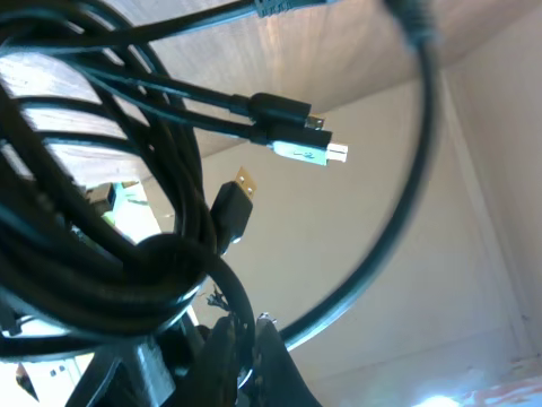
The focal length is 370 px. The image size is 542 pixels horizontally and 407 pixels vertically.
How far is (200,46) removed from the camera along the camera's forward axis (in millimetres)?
253

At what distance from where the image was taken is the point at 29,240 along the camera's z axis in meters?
0.08

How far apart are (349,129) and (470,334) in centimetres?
59.9

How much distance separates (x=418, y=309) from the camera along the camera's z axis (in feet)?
3.11

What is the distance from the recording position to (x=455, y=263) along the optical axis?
36.46 inches

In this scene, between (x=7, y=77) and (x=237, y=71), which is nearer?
(x=7, y=77)

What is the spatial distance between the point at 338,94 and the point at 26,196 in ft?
2.16

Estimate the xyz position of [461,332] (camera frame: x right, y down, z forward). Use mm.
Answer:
(481, 328, 949)

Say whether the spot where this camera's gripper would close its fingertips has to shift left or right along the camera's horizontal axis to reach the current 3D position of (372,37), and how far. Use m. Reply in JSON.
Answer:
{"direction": "right", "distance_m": 0.111}

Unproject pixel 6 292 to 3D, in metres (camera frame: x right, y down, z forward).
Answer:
(-0.059, 0.020, 0.077)

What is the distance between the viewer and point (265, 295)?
96.7cm

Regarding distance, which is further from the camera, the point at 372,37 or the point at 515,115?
the point at 515,115

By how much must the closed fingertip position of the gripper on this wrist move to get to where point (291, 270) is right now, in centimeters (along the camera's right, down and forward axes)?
(5.9, 13.9, 85.7)

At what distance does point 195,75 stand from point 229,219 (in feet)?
0.69

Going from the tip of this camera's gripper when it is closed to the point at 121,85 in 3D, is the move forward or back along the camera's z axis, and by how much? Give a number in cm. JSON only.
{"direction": "forward", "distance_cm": 3.4}

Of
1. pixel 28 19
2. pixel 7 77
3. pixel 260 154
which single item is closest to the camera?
pixel 28 19

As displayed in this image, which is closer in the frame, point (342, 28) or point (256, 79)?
point (342, 28)

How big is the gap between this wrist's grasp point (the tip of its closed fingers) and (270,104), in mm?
77

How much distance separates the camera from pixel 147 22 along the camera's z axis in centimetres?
19.5

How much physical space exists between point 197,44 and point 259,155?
2.184 feet

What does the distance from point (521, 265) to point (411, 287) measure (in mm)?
245

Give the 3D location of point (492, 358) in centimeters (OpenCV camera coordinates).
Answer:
(56.0, 39.3, 95.1)

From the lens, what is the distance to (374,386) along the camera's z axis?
988 mm

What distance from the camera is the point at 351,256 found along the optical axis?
937 millimetres

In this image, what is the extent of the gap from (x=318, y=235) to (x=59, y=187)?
87.0cm

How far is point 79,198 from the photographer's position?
89mm

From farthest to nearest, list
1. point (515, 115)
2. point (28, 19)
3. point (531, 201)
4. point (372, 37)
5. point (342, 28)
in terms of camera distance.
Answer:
point (531, 201) → point (515, 115) → point (372, 37) → point (342, 28) → point (28, 19)
